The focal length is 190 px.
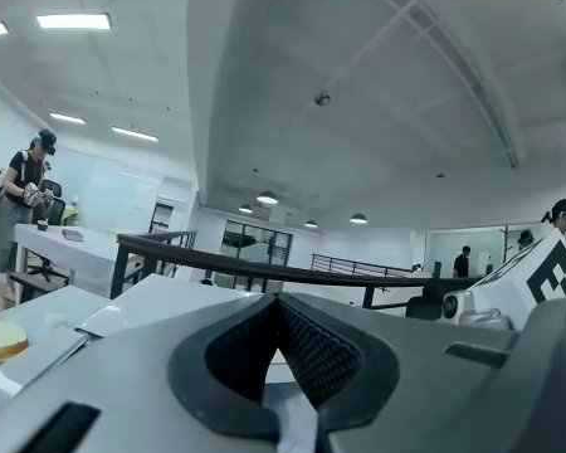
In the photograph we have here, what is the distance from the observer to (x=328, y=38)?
1598mm

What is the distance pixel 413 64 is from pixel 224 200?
6.397 metres

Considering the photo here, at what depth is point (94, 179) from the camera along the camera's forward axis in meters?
3.449

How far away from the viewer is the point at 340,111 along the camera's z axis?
286.5cm

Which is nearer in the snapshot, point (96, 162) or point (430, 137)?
point (430, 137)

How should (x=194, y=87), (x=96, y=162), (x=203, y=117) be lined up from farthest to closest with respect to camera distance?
(x=96, y=162) → (x=203, y=117) → (x=194, y=87)

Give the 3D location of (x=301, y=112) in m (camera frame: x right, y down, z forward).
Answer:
(0.354, -2.053, 3.057)

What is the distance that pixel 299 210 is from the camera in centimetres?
726.8

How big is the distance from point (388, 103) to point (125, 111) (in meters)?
5.827

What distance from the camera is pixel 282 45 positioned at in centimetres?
179.8

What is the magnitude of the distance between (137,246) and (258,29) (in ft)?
8.718

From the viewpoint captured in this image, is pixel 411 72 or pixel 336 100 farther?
pixel 336 100

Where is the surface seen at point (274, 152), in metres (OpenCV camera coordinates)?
(-0.200, -1.899, 4.638)

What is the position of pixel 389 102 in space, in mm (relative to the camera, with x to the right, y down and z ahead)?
(1721, -1904, 2414)

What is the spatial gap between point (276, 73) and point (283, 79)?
0.156 m

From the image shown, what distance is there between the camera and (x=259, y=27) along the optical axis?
60.68 inches

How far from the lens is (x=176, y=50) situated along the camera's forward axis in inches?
74.17

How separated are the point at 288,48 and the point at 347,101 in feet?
4.189

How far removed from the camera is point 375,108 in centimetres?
262.1

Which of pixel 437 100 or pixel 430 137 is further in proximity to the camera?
pixel 430 137

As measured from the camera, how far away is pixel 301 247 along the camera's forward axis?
292.06 inches

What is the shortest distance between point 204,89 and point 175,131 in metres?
4.052

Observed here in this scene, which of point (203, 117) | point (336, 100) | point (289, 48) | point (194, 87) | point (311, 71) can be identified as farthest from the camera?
point (336, 100)
